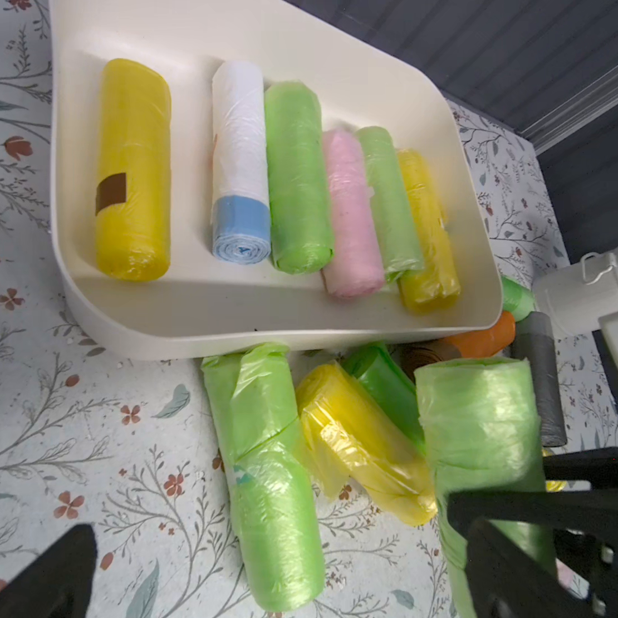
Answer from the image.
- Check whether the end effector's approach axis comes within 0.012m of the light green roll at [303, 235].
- No.
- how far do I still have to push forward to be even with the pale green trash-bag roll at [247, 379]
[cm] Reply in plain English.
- The axial distance from the jaws to the pale green trash-bag roll at [247, 379] is 13.5cm.
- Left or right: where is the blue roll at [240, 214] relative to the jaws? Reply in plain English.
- To center on the blue roll at [240, 214], the arm must translate left.
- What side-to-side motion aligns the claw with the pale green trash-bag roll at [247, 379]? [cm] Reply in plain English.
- The side offset from the fingertips to the pale green trash-bag roll at [247, 379] works out to 1.9cm left.
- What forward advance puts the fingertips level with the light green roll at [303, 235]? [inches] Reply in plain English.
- Along where the gripper points, the separation between its tips and the light green roll at [303, 235] is 8.6in.
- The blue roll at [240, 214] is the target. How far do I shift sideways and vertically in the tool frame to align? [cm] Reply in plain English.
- The sideways and vertical offset from the gripper's axis to the blue roll at [240, 214] is 2.6cm left and 3.7cm up.
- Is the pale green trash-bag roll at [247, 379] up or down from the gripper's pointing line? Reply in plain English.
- To aim directly at the pale green trash-bag roll at [247, 379], the end effector must shift, in its own frame, down.
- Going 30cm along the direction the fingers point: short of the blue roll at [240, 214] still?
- No.
